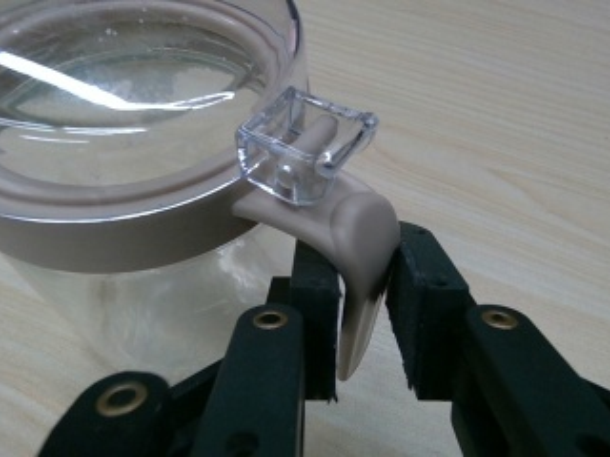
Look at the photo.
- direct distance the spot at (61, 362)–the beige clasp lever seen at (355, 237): 12.1 centimeters
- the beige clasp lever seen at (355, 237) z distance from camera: 8.4 centimeters
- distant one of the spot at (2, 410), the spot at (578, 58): The spot at (578, 58)
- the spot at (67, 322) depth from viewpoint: 15.5 centimeters
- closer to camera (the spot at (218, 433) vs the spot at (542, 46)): The spot at (218, 433)
